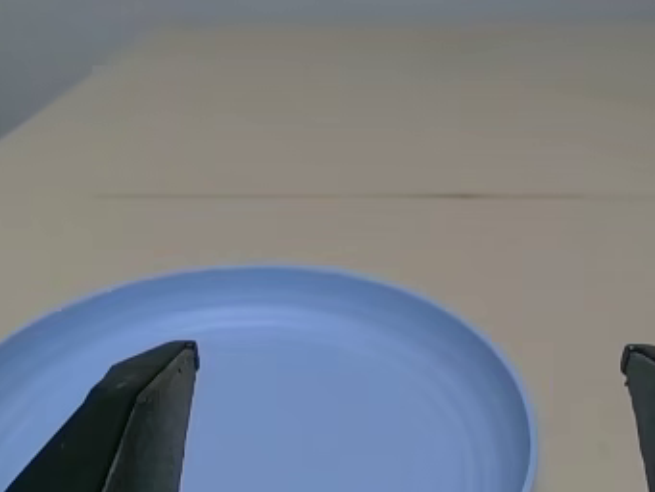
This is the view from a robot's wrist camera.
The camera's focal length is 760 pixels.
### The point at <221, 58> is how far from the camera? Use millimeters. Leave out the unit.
838

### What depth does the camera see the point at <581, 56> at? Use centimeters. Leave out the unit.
80.3

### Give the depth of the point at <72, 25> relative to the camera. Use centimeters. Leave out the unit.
141.9

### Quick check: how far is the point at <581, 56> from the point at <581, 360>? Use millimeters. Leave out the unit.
587

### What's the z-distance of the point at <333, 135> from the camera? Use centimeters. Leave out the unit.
57.2

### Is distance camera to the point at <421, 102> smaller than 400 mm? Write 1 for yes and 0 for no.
0

